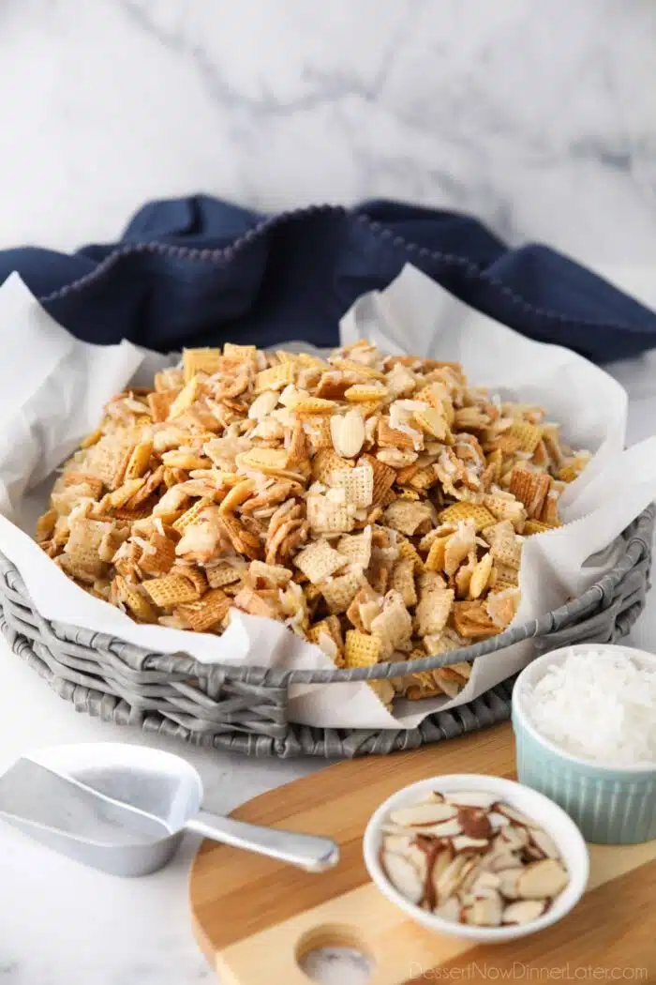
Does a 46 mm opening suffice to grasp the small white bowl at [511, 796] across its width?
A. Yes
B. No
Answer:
B
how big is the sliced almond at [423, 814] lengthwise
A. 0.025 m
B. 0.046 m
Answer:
A
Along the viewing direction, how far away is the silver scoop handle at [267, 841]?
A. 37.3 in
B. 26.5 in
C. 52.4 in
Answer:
B
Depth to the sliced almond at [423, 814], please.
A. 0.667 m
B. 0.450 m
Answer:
A
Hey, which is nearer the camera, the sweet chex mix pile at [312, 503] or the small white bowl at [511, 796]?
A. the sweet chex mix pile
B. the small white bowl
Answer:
B
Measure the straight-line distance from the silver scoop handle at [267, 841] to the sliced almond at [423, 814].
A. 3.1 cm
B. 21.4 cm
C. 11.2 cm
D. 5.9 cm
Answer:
D
